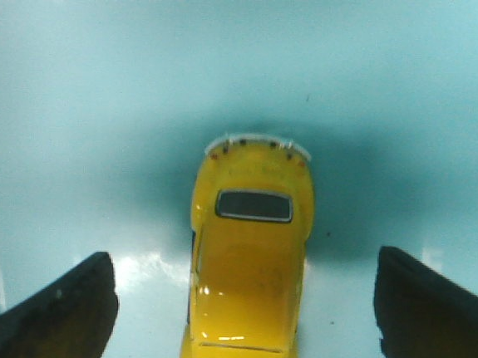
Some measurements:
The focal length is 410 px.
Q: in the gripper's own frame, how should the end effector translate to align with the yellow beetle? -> Go 4 mm right and 11 mm up.
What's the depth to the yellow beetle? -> 141 mm.
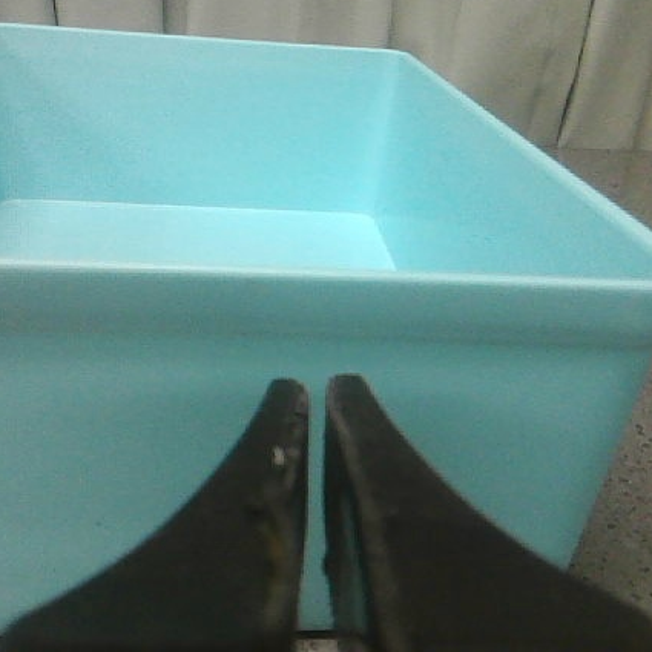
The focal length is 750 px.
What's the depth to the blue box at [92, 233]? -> 414 mm.
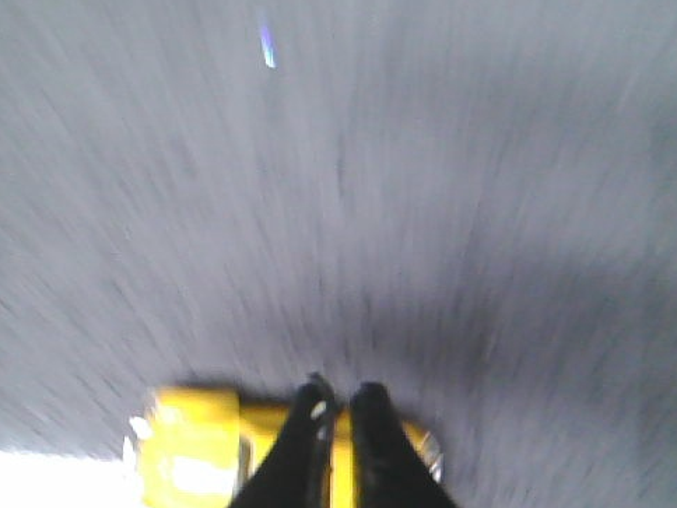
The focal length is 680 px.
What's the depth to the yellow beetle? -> 243 mm.
